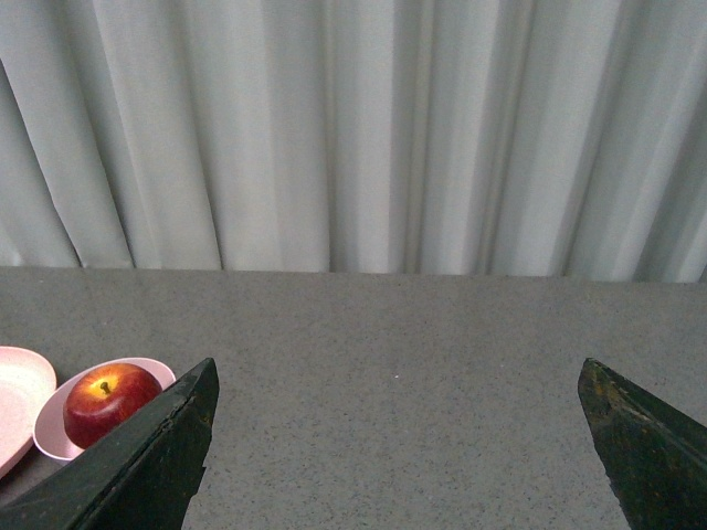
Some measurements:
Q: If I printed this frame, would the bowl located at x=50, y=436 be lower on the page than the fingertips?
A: Yes.
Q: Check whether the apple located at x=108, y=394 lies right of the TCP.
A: No.
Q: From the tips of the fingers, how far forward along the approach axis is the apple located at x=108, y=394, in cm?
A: ~19.0 cm.
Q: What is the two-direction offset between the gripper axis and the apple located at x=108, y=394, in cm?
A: 21.6 cm to the left; 20.6 cm down.
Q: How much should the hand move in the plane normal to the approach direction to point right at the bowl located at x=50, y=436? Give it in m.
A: 0.284 m to the left; 0.259 m down.
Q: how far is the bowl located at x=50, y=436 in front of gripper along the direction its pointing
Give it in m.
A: ~0.190 m.
